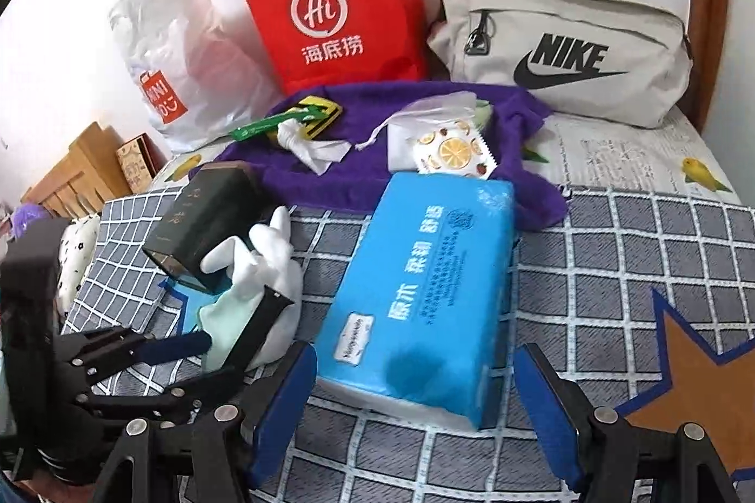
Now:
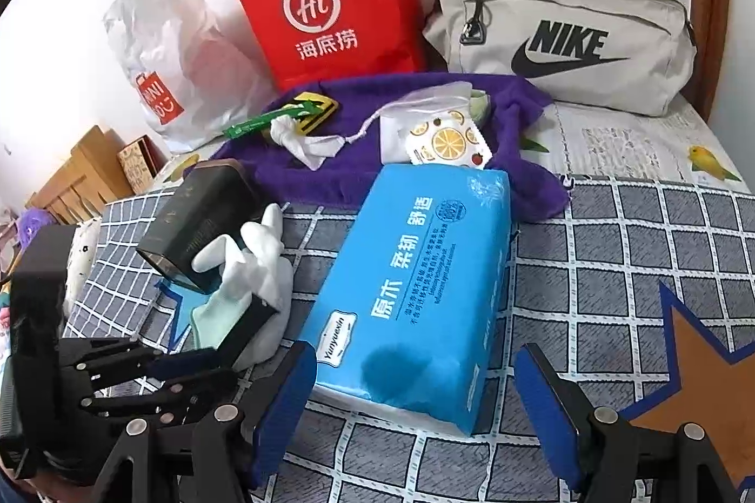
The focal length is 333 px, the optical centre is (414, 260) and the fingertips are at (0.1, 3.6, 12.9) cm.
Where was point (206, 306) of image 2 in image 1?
[214, 306]
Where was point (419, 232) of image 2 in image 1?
[431, 238]
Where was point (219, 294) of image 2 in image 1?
[230, 295]
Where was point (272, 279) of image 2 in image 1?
[283, 281]
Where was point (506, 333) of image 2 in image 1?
[509, 334]
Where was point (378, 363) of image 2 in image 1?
[396, 362]
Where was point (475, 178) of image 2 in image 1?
[483, 188]
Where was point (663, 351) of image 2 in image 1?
[656, 353]
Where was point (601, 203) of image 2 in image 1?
[598, 213]
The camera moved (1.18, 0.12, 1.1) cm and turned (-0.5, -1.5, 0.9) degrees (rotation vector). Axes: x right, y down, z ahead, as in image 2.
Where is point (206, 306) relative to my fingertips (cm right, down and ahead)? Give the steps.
Same point in image 1: (214, 306)
Lens distortion: too large to triangulate
Estimated depth ~ 23.0 cm
Right of the camera ~ -16.8 cm
Down from the camera ~ 3.7 cm
From the fingertips = (right, down, depth) - fingertips = (-16.8, 3.7, 23.0) - (0.1, 3.6, 12.9) = (-16.9, 0.1, 10.1) cm
Is that point where the fingertips would close? no
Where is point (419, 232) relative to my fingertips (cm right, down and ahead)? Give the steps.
Same point in image 1: (431, 238)
Lens distortion: small
Without the rotation = (431, 238) rotated by (0.5, 1.5, -0.9) degrees = (439, 235)
Parallax in x = 439 - 419 = 20 px
Pixels from centre = 439 - 414 = 25 px
Depth = (focal length * move right - pixels from centre * move ahead) / parallax = (333 * 1.18 - 25 * 1.1) / 20 = (392.94 - 27.5) / 20 = 365.44 / 20 = 18.3 cm
Right of the camera = (x - centre x) * depth / focal length = (419 - 414) * 18.3 / 333 = 0.3 cm
Down from the camera = (y - centre y) * depth / focal length = (232 - 260) * 18.3 / 333 = -1.5 cm
From the fingertips = (right, down, depth) - fingertips = (0.3, -1.5, 18.3) - (0.1, 3.6, 12.9) = (0.2, -5.1, 5.4) cm
Is that point where the fingertips would close? no
